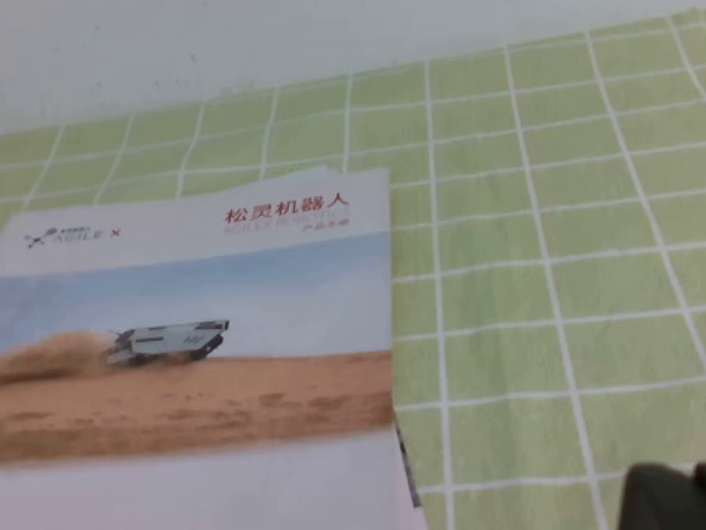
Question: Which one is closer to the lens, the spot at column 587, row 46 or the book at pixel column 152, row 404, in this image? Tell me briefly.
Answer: The book at pixel column 152, row 404 is nearer the lens.

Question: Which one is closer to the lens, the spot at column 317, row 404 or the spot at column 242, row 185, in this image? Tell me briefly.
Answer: The spot at column 317, row 404 is nearer the lens.

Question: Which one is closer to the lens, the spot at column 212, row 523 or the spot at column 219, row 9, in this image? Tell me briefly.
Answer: The spot at column 212, row 523 is nearer the lens.

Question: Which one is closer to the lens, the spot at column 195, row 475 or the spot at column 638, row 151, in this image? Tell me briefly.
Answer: The spot at column 195, row 475 is nearer the lens.

